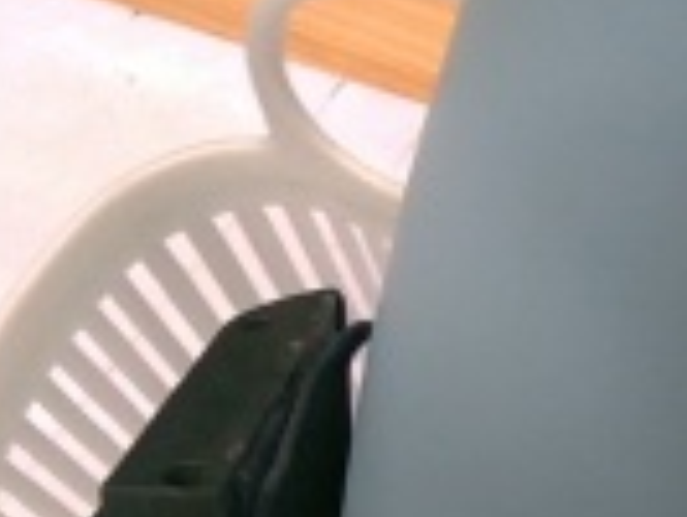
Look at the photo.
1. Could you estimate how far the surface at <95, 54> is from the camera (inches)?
Roughly 14.2 inches.
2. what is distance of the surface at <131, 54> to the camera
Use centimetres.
Depth: 35.8 centimetres.
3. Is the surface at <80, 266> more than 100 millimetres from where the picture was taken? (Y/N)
Y
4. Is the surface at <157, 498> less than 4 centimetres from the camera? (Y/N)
N
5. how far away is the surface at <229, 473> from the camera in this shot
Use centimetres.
It's 7.9 centimetres away.
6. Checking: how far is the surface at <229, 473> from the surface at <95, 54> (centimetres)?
Approximately 29.9 centimetres.
